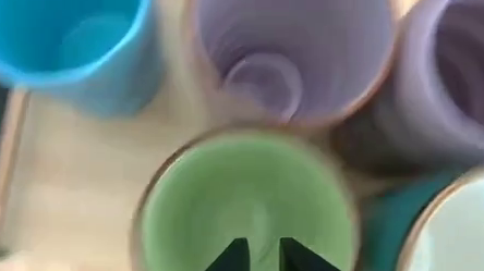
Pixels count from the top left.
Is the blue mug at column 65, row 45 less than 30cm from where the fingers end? Yep
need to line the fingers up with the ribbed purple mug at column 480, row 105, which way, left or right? Right!
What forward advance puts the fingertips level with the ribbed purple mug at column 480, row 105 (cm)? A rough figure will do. Looks like 10cm.
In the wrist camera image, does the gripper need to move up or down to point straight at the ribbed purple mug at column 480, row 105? It has to go up to point at the ribbed purple mug at column 480, row 105.
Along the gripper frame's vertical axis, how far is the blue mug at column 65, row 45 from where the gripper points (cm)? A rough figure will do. In the gripper's own frame, the vertical correction needed to align with the blue mug at column 65, row 45 is 6cm up.
